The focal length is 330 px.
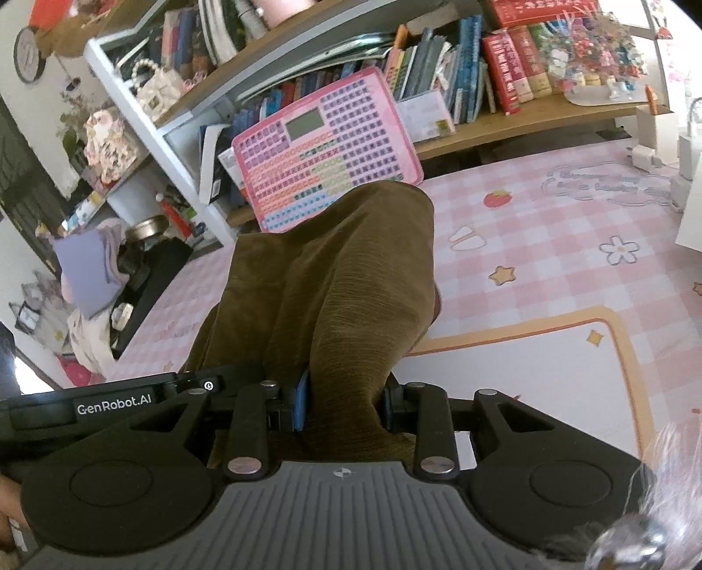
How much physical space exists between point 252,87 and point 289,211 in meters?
0.245

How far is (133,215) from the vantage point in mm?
871

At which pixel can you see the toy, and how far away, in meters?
[325,153], 0.510 meters

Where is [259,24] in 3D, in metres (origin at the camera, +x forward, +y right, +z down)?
(0.389, -0.134, -0.441)

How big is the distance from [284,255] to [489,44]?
0.466m

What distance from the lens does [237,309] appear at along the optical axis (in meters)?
0.184

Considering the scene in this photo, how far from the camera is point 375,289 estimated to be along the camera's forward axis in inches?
5.46

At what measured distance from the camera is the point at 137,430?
0.060 m

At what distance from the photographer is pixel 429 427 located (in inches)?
2.79

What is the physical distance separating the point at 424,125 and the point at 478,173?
0.419 ft

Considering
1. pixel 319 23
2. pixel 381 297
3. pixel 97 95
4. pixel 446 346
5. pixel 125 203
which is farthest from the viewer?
pixel 125 203

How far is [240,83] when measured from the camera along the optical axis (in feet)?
1.813

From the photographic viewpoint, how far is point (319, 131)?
1.639ft

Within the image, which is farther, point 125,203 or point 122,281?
point 125,203

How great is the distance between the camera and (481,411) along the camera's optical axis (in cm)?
7.9

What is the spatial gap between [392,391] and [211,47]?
1.810ft

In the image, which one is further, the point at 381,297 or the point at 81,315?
the point at 81,315

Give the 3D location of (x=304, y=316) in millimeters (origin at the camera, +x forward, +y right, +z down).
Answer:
(165, -18, 11)
